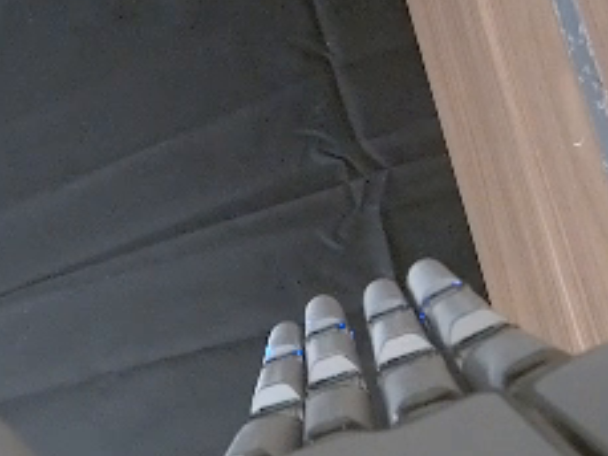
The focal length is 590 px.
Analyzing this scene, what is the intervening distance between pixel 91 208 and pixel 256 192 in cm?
17.2

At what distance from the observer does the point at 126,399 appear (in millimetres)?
544

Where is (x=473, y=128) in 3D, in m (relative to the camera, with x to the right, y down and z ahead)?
(0.126, -0.067, 0.470)

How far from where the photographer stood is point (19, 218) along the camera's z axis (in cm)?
59.8

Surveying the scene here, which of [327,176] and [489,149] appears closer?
[489,149]

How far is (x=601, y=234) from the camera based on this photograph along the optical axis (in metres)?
0.31

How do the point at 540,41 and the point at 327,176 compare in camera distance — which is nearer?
the point at 540,41

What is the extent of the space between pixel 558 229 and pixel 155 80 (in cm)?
42.2

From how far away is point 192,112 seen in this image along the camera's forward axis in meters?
0.60

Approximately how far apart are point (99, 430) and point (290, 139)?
1.048 feet

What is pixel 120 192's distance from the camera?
59.3 centimetres

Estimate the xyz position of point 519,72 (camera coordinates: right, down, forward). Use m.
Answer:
(0.122, -0.081, 0.365)

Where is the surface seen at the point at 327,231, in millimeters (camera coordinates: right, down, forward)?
(20, 5, 560)

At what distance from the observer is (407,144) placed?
571 mm

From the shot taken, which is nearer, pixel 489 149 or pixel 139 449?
pixel 489 149

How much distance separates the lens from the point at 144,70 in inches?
24.43

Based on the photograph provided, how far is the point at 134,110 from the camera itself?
61.2cm

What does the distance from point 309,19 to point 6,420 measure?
476mm

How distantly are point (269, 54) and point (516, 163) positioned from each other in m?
0.29

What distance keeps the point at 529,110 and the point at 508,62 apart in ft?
0.12

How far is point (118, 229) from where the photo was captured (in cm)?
58.4

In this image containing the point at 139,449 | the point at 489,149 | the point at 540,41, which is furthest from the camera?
the point at 139,449

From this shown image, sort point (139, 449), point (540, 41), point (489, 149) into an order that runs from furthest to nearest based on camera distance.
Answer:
point (139, 449)
point (489, 149)
point (540, 41)
